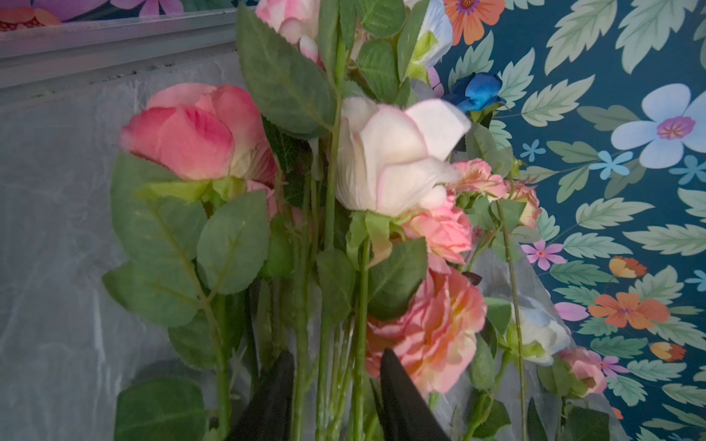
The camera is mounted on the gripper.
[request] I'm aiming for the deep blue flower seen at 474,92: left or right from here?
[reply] Right.
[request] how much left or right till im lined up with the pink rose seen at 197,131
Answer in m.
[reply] 0.071 meters left.
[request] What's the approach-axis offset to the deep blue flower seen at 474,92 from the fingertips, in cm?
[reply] 27.0 centimeters.
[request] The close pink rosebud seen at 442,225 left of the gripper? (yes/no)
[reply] No.
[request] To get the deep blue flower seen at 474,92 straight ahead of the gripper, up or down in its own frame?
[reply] Up.
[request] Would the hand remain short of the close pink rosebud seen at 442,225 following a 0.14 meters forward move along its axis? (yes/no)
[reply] No.
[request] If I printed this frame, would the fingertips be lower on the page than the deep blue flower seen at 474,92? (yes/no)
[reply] Yes.
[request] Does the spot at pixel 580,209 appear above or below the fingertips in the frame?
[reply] Above.
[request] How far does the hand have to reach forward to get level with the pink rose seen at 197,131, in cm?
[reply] 6.6 centimeters.
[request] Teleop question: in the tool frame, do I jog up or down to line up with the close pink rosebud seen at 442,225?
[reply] Up.
